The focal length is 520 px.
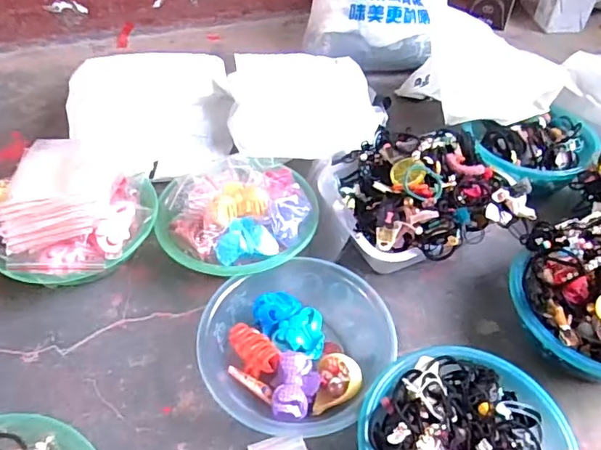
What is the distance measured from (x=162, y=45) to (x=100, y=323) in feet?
2.600

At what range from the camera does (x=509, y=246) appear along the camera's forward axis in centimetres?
82.1

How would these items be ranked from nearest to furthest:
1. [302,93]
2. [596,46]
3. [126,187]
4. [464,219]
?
[464,219] → [126,187] → [302,93] → [596,46]

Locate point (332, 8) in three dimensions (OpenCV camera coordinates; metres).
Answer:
(0.068, -0.469, 1.130)

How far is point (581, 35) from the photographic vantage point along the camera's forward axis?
134.8 centimetres

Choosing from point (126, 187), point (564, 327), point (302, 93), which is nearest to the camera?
point (564, 327)

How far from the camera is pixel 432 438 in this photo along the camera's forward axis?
0.550 meters

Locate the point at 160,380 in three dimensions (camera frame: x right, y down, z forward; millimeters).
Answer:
(-180, 199, 668)

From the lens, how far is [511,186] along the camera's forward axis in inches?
32.13

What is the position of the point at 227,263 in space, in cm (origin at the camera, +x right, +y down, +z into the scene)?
(-10.0, 5.2, 71.6)

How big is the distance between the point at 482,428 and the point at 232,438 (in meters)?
0.287

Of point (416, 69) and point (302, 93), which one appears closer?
point (302, 93)

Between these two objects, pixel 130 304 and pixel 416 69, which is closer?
pixel 130 304

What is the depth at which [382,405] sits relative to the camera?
58.2 cm

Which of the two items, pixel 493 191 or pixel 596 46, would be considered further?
pixel 596 46

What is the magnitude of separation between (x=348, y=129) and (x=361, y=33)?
0.983 ft

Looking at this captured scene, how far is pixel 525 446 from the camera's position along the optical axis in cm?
55.1

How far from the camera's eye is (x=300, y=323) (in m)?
0.691

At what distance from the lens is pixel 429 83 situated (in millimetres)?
1046

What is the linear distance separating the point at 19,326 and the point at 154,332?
18.2 centimetres

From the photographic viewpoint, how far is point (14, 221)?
2.186ft

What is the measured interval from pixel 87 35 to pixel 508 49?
94.3cm
